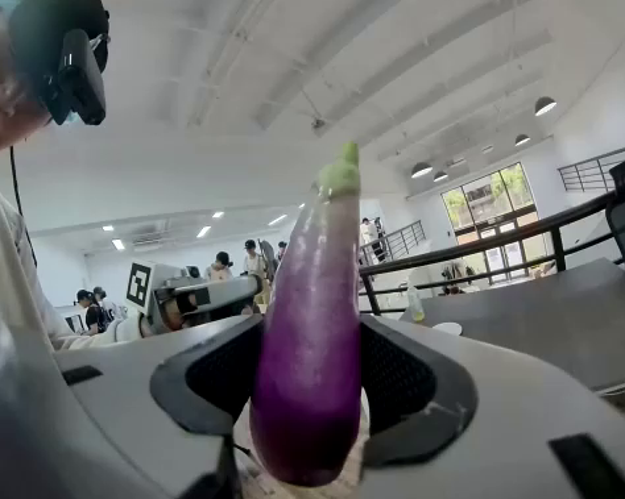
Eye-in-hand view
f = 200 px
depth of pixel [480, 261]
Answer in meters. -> 6.641 m
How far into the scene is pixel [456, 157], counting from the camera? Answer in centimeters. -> 560.8 cm
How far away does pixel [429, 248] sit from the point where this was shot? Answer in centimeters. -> 754.6 cm
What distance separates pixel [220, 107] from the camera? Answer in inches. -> 93.1 in
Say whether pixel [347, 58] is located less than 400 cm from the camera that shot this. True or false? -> True
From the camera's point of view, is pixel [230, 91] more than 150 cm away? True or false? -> True
